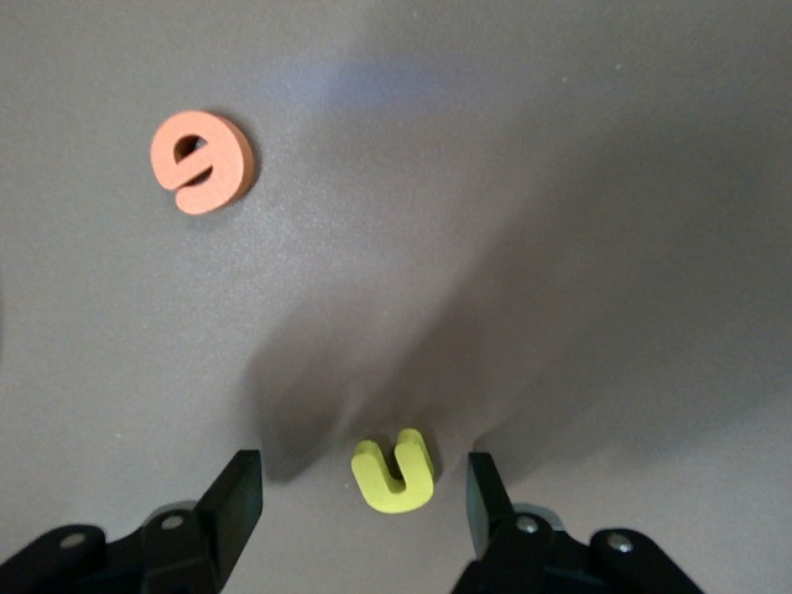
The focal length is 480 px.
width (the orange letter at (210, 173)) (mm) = 26
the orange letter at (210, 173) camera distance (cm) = 13.3
